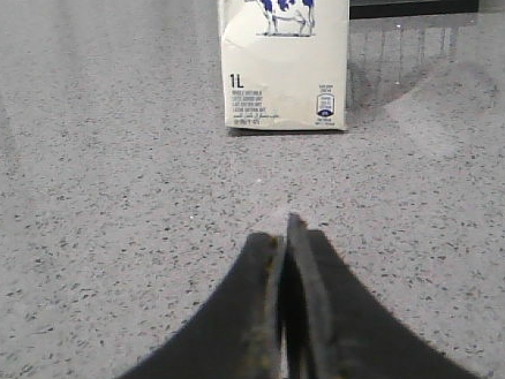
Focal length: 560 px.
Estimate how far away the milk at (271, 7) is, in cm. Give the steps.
Actual size ≈ 7.0 cm
Endpoints: (219, 6), (347, 9)
Apparent size = sqrt((347 - 219)^2 + (9 - 6)^2) = 128 px
Distance = focal length * actual size / apparent size = 560 * 7.0 / 128 = 30.6 cm
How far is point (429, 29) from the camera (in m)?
0.538
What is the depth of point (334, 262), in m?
0.103
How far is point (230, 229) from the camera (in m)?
0.259
